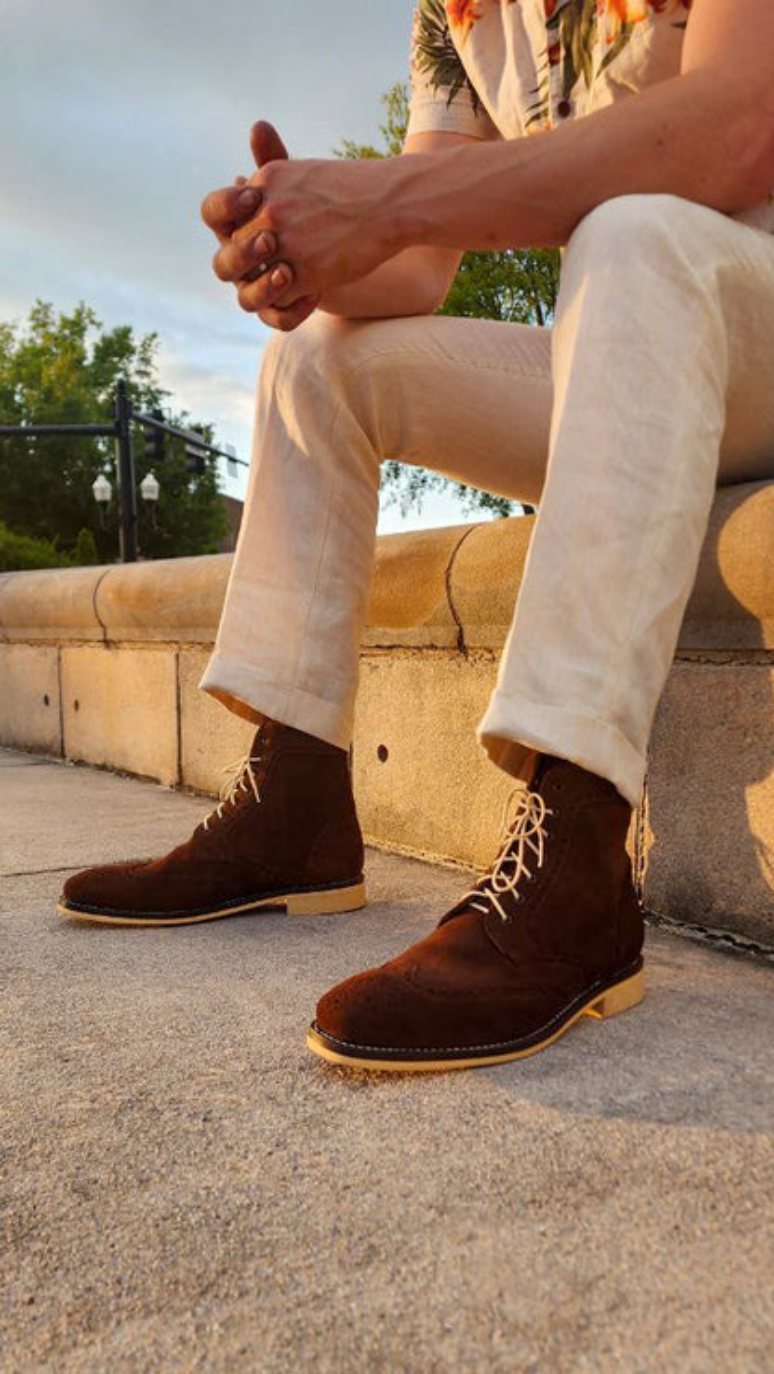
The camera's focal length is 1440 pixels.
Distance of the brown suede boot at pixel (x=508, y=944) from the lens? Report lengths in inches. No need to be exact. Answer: 41 in
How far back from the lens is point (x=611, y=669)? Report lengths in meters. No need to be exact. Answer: 1.04 m
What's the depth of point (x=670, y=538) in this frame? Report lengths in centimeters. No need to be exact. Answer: 106 cm
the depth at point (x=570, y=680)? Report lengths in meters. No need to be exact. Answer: 1.04 m
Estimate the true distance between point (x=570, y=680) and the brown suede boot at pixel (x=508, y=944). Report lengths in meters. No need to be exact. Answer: 0.20 m
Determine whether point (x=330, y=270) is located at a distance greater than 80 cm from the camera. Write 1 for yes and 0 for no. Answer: 1
